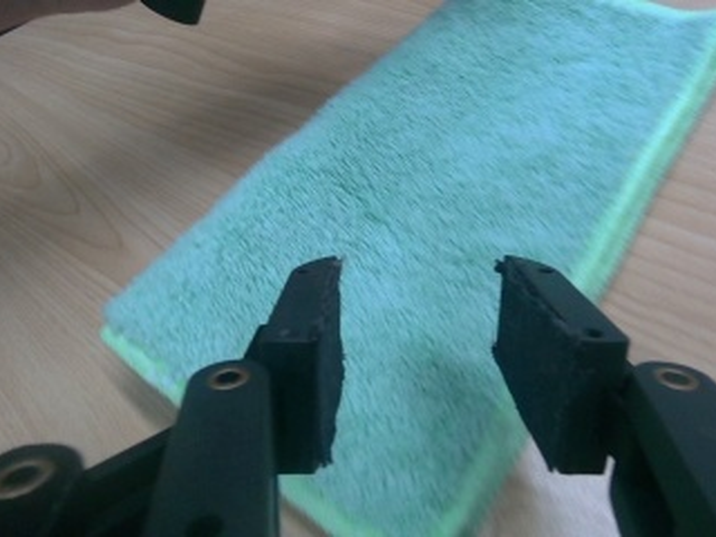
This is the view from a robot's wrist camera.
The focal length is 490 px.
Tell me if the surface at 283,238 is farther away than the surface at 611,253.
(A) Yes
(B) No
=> A
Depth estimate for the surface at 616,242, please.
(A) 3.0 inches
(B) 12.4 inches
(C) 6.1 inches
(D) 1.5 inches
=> C
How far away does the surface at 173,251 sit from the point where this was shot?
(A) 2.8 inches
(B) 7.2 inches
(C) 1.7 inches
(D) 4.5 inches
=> B
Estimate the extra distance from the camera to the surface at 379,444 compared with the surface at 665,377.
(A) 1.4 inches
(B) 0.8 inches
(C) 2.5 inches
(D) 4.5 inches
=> C
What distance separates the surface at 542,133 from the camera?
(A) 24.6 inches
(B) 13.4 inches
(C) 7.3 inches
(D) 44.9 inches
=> C
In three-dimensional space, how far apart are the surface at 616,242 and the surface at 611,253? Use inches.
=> 0.2 inches
